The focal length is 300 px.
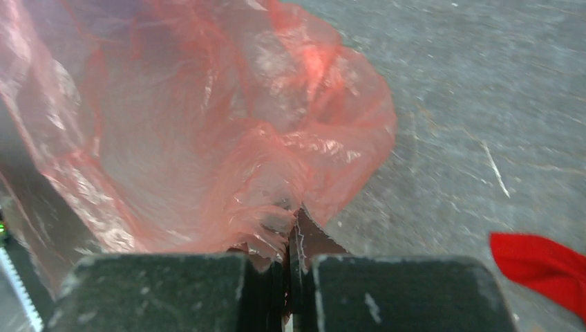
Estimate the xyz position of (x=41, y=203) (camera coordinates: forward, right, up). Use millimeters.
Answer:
(304, -257, -38)

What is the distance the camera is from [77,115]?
6.83 inches

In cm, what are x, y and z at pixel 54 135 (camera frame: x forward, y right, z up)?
(17.2, -13.8, 1.8)

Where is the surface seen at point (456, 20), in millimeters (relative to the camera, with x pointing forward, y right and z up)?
(417, 232, 206)

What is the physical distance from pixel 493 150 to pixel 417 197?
10.5cm

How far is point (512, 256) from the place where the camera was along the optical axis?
29.8 centimetres

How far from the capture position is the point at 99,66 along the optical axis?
179 mm

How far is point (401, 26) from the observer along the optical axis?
17.01 inches

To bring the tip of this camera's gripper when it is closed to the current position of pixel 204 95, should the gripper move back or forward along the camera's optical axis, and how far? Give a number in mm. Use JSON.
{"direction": "forward", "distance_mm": 37}

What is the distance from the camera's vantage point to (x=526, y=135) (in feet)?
1.128

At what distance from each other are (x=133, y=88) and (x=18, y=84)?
6.3cm

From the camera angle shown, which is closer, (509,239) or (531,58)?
(509,239)

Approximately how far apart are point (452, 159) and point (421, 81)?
0.115 metres

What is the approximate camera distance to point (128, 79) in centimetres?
18.2

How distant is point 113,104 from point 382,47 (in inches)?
14.49

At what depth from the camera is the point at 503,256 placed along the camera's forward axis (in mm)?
302

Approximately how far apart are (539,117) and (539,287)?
0.193 metres

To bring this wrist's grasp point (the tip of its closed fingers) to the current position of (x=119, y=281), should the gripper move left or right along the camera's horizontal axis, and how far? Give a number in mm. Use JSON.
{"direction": "left", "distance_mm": 17}

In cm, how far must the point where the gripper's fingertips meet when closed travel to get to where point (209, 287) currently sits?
11.9

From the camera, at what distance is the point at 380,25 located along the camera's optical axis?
0.440 m

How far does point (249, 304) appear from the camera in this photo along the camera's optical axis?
40mm

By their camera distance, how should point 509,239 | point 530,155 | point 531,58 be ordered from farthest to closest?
point 531,58, point 530,155, point 509,239

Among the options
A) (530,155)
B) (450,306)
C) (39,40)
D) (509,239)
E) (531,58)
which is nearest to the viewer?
(450,306)

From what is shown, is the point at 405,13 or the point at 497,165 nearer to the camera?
the point at 497,165

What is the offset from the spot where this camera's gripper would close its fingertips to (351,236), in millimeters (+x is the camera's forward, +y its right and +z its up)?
(194, 70, -63)

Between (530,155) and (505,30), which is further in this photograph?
(505,30)

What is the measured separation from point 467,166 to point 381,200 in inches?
4.18
